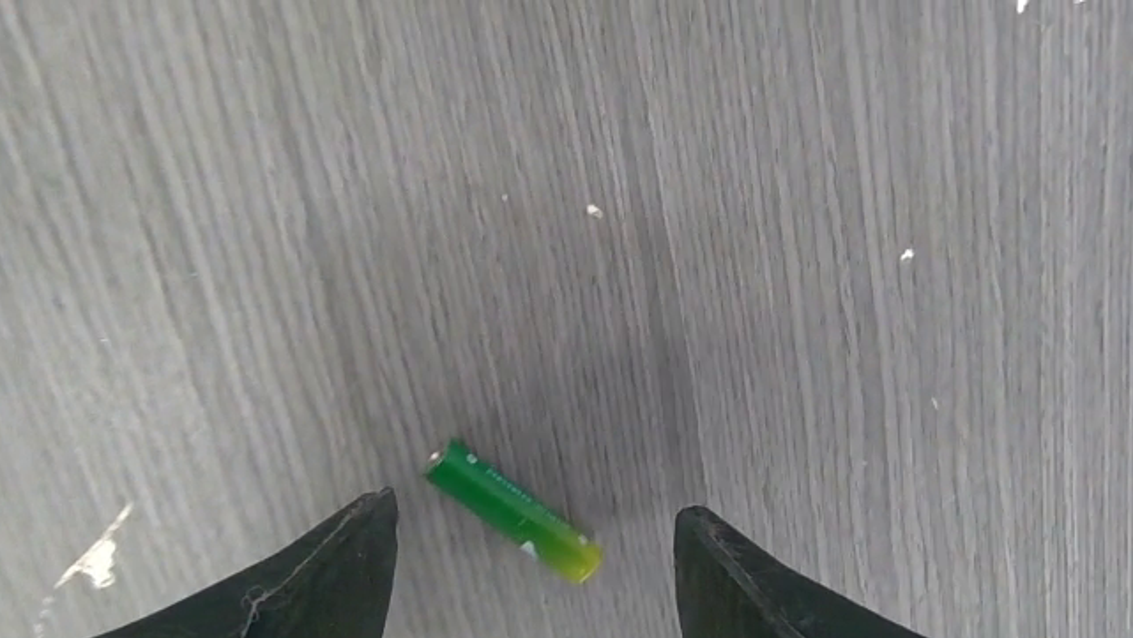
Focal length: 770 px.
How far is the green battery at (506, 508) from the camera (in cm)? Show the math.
Actual size ≈ 4.5 cm
Edges: (433, 452), (592, 573)
Size in pixels = sqrt((592 - 433)^2 + (573 - 452)^2) = 200 px
Distance from the camera = focal length * actual size / size in pixels = 770 * 4.5 / 200 = 17.3 cm
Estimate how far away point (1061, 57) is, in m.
0.166
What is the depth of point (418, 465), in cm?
16.6
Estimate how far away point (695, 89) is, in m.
0.155
